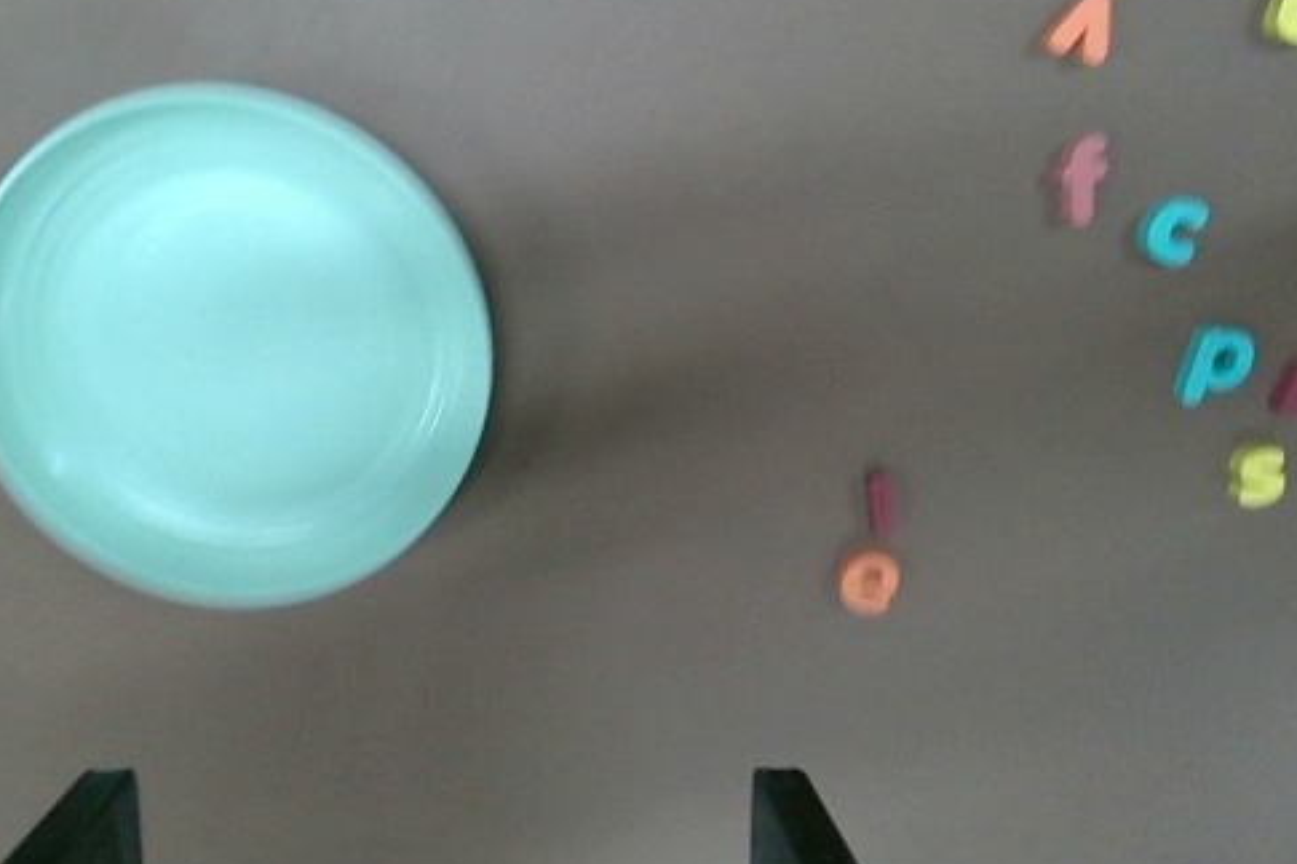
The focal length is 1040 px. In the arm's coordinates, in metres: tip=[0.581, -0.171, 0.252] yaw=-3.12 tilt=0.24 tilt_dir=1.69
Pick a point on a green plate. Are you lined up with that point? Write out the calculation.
Green plate: pixel (223, 349)
Spot straight below the gripper: (469, 366)
Gap right in the image ≈ -0.095 m
Gap up in the image ≈ 0.004 m
Image right, in the arm's axes = (cos(yaw), sin(yaw)) = (cos(-3.12), sin(-3.12)) = (-1.000, -0.022)
Image up, in the arm's axes = (-sin(yaw), cos(yaw)) = (0.022, -1.000)
Move = gap right × image right + gap up × image up = -0.095 × (-1.000, -0.022) + 0.004 × (0.022, -1.000) = (0.095, -0.002) m
New position = tip + move = (0.581, -0.171) + (0.095, -0.002) = (0.676, -0.173) m
Distance to move = √(0.095² + (-0.002)²) = 0.095 m
Lined up (within 0.02 m)? 0.095 ≥ 0.02, so no
